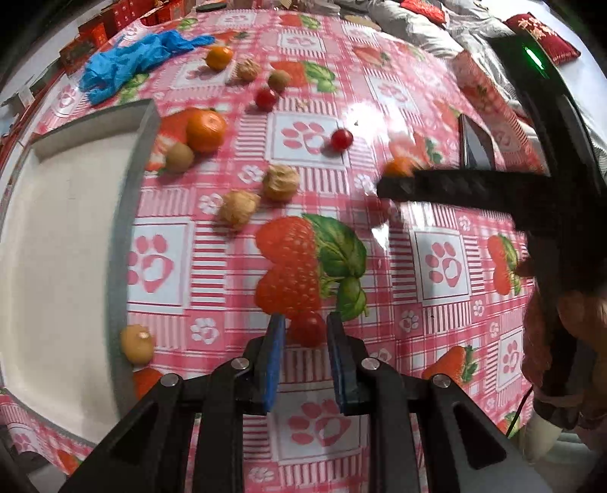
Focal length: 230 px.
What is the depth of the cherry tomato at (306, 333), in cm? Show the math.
True size ≈ 2.6 cm
Edge pixels: (302, 345), (315, 312)
Size in pixels = √((315 − 302)² + (345 − 312)²) = 35 px
Distance from the camera = focal length × true size ÷ size in pixels = 230 × 2.6 ÷ 35 = 17.1 cm
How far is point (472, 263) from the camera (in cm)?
20.8
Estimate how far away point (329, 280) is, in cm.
17.3
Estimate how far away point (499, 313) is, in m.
0.203
